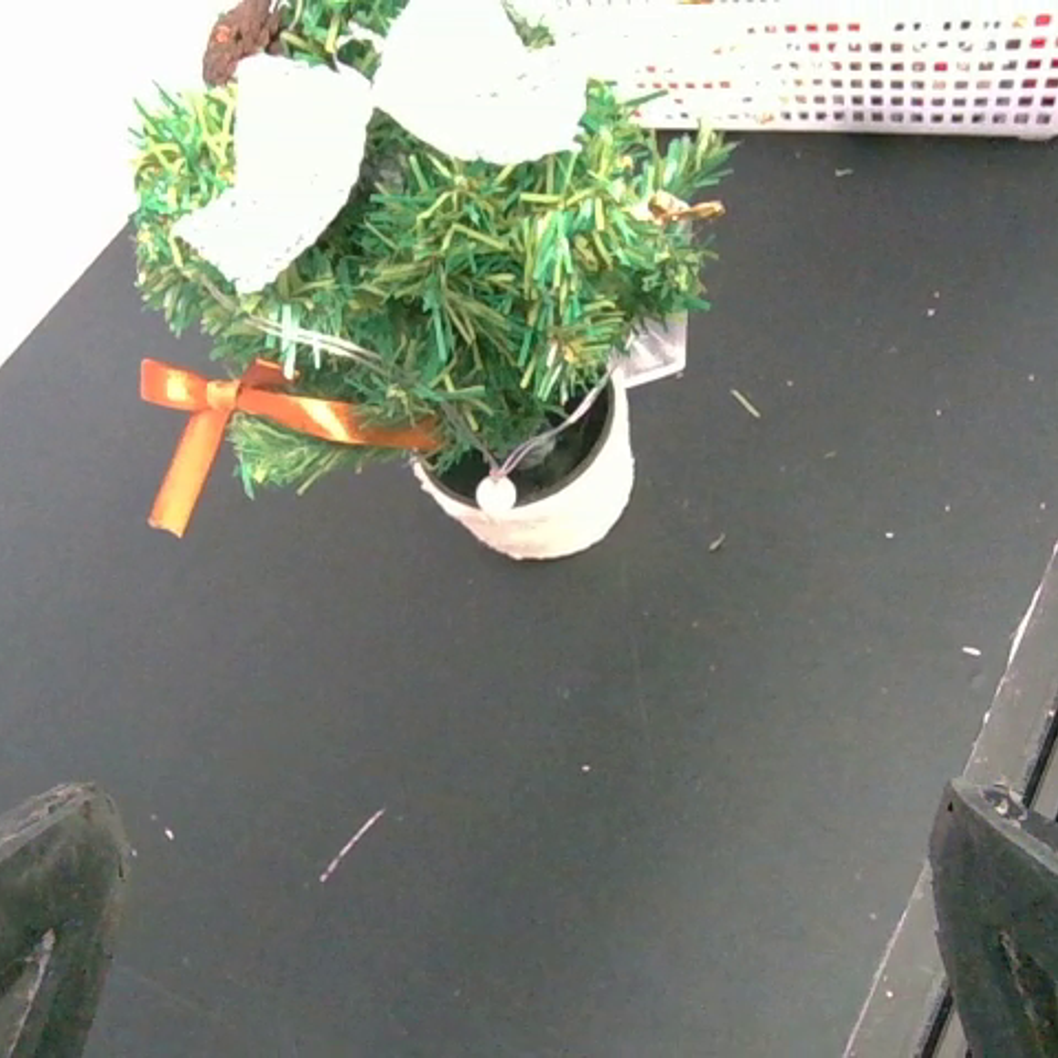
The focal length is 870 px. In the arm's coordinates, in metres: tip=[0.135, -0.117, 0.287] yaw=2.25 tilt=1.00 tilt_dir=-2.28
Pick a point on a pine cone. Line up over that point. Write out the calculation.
Pine cone: at (247, 34)
Where the gripper would land: (737, 982)
Offset right in the picture ~ -0.086 m
Offset up in the picture ~ 0.220 m
Picture right, in the arm's axes = (cos(yaw), sin(yaw)) = (cos(2.25), sin(2.25)) = (-0.628, 0.778)
Picture up, in the arm's axes = (-sin(yaw), cos(yaw)) = (-0.778, -0.628)
Move = offset right * picture right + offset up * picture up = -0.086 * (-0.628, 0.778) + 0.220 * (-0.778, -0.628) = (-0.117, -0.205) m
New position = tip + move = (0.135, -0.117) + (-0.117, -0.205) = (0.018, -0.322) m
Distance to move = sqrt((-0.117)**2 + (-0.205)**2) = 0.236 m
Lined up already (within 0.02 m)? 0.236 >= 0.02, so no
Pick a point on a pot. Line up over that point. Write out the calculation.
Pot: at (560, 516)
Where the gripper would land: (737, 982)
Offset right in the picture ~ -0.053 m
Offset up in the picture ~ 0.186 m
Picture right, in the arm's axes = (cos(yaw), sin(yaw)) = (cos(2.25), sin(2.25)) = (-0.628, 0.778)
Picture up, in the arm's axes = (-sin(yaw), cos(yaw)) = (-0.778, -0.628)
Move = offset right * picture right + offset up * picture up = -0.053 * (-0.628, 0.778) + 0.186 * (-0.778, -0.628) = (-0.111, -0.158) m
New position = tip + move = (0.135, -0.117) + (-0.111, -0.158) = (0.024, -0.275) m
Distance to move = sqrt((-0.111)**2 + (-0.158)**2) = 0.193 m
Lined up already (within 0.02 m)? 0.193 >= 0.02, so no
